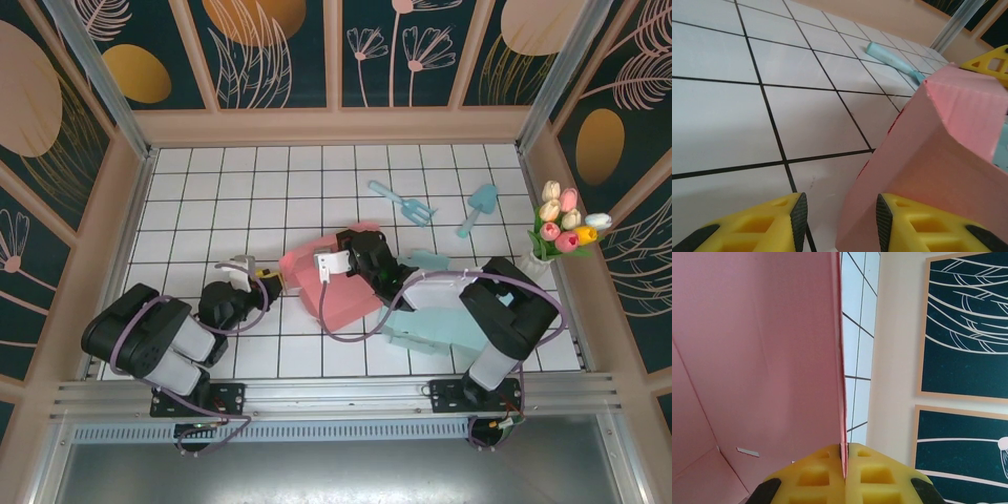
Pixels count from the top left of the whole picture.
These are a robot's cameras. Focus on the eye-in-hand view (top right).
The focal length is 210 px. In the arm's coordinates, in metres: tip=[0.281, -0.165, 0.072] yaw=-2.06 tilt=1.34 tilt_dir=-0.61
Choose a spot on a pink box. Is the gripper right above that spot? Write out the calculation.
Pink box: at (934, 157)
Where the gripper would land: (797, 249)
Error right in the image ≈ 0.017 m
Error up in the image ≈ 0.000 m
Image right, in the arm's axes = (cos(yaw), sin(yaw)) = (cos(-2.06), sin(-2.06)) = (-0.470, -0.883)
Image up, in the arm's axes = (-sin(yaw), cos(yaw)) = (0.883, -0.470)
Move = error right × image right + error up × image up = 0.017 × (-0.470, -0.883) + 0.000 × (0.883, -0.470) = (-0.008, -0.015) m
Target = tip + move = (0.281, -0.165) + (-0.008, -0.015) = (0.273, -0.180) m
Length of the move = √((-0.008)² + (-0.015)²) = 0.017 m
Lined up (within 0.02 m)? 0.017 < 0.02, so yes
